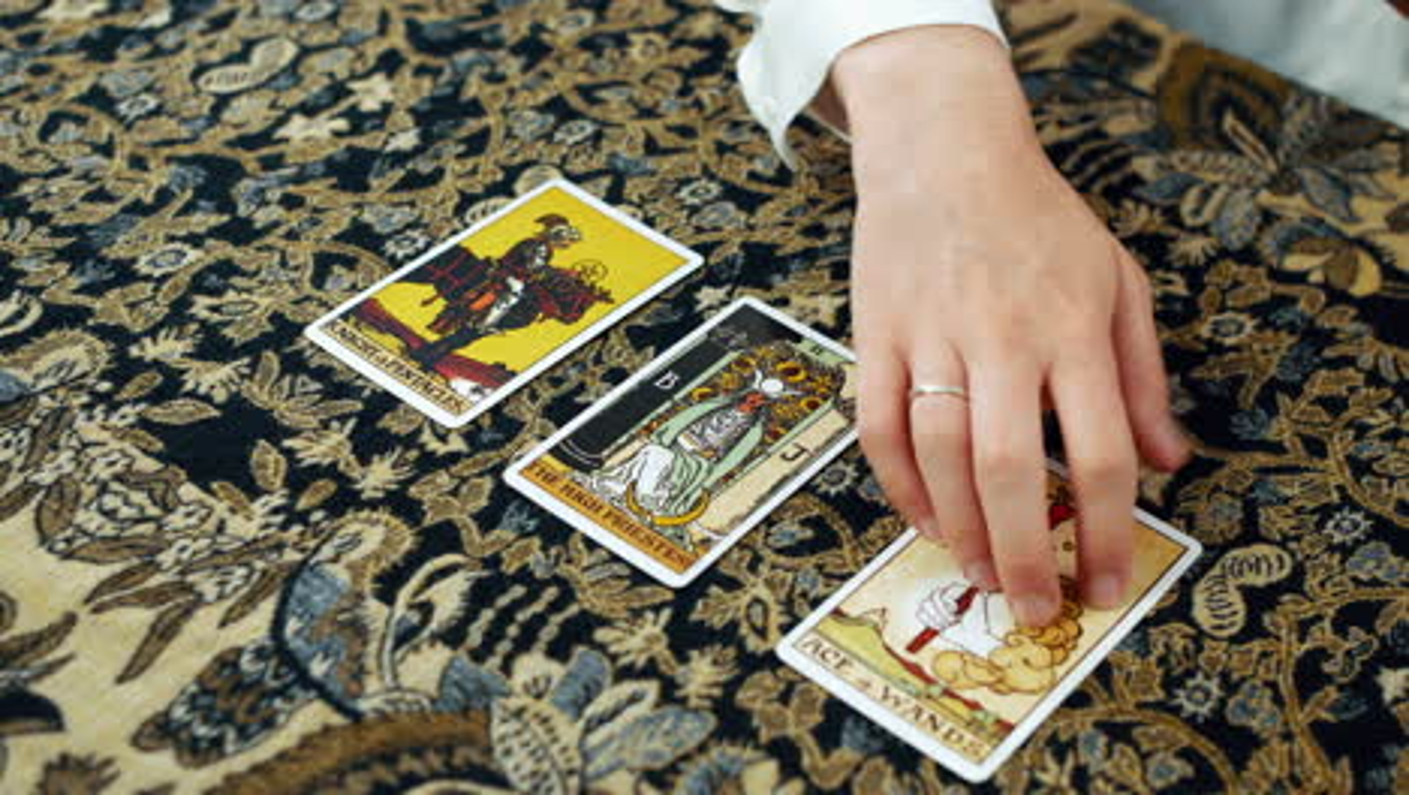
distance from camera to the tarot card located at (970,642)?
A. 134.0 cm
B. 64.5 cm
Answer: B
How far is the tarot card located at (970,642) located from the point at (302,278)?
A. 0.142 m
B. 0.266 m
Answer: B
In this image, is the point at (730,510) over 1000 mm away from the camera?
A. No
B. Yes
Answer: A
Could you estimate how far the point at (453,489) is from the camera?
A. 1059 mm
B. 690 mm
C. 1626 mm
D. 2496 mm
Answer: B
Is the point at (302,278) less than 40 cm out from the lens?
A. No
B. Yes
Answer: A
